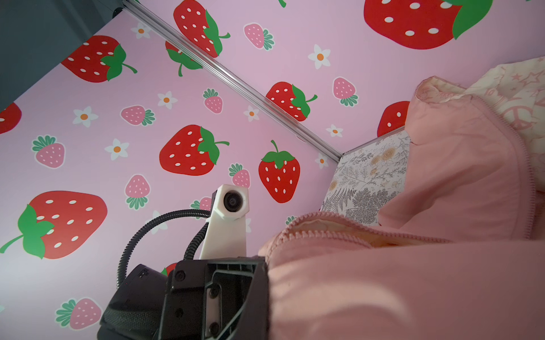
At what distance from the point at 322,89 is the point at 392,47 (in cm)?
21.2

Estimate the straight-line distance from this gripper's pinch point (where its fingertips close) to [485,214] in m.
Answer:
0.288

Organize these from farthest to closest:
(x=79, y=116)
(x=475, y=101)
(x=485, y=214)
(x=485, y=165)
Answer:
1. (x=79, y=116)
2. (x=475, y=101)
3. (x=485, y=165)
4. (x=485, y=214)

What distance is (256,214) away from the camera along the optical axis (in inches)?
27.03

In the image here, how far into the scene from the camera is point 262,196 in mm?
707

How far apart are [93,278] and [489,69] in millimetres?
1023

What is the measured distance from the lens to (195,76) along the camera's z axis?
73.2 cm

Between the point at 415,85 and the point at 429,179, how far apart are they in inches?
10.57

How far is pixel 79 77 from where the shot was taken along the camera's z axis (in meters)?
0.617

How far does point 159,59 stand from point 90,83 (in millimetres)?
227

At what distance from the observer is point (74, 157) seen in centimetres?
56.9

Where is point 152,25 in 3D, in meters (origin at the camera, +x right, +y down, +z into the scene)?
(-0.431, -0.489, 0.708)

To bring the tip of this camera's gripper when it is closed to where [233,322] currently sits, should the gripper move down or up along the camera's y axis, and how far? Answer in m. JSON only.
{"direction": "down", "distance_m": 0.029}

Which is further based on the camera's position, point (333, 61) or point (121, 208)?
point (121, 208)

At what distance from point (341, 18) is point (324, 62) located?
110 mm

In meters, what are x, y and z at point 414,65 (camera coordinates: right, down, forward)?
(0.324, -0.211, 0.425)

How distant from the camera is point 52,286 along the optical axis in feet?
1.628

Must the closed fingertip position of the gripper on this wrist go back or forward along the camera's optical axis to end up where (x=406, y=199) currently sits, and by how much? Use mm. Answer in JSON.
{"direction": "forward", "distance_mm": 236}

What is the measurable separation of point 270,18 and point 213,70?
328mm

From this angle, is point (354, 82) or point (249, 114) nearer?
point (354, 82)

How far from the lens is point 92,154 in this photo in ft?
1.915

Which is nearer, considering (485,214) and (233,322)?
(233,322)

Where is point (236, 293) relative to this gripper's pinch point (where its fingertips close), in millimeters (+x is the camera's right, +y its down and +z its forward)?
(-23, 38, 48)

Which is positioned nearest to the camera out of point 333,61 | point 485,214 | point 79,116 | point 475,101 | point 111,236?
point 485,214

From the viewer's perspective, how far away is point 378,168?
524mm

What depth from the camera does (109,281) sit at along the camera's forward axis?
53.0cm

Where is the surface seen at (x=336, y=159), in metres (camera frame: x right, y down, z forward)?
(0.288, -0.026, 0.815)
